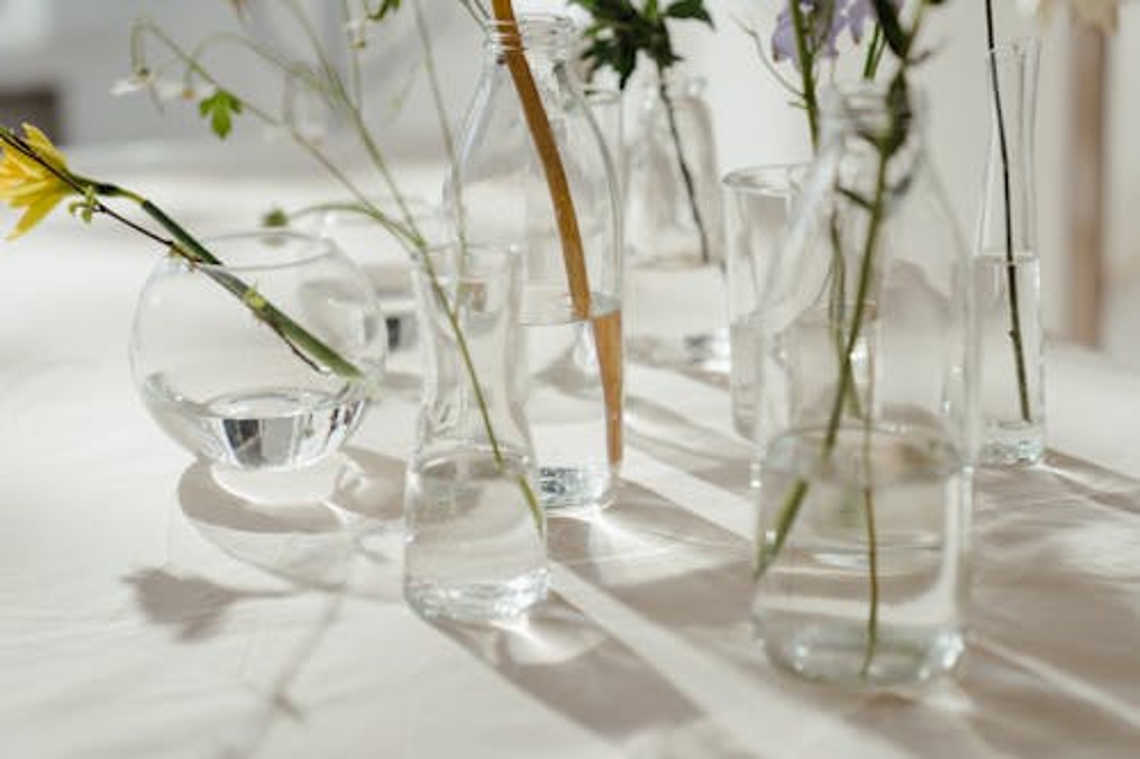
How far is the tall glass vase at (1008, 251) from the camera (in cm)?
97.5
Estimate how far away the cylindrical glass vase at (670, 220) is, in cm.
129.4
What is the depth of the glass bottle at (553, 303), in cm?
95.3
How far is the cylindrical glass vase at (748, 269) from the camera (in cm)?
102.7
